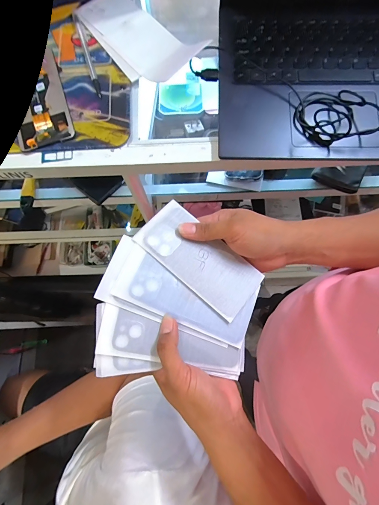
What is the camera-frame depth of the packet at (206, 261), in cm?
33.1
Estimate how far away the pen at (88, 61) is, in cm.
36.9
